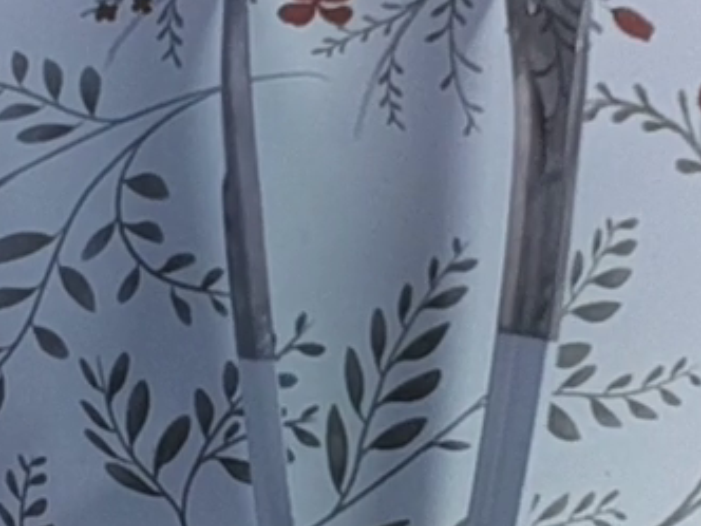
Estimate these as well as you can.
Operator: Looking at this photo, what's the depth of the spot at (509, 45) (millimetres)? A rough figure will do. Number only.
Robot: 134
Operator: Checking: how far is the spot at (311, 136) from my camera right now (millimetres)? A rough figure will do. Number only.
Robot: 127
Operator: Measure the straight-line distance from the spot at (241, 446) to the spot at (575, 503). In millimetres, please. A rough figure will do. Number only.
Robot: 65
Operator: Give me the range from the camera to the spot at (123, 218). In millimetres, please. A rough figure will do. Number only.
Robot: 122
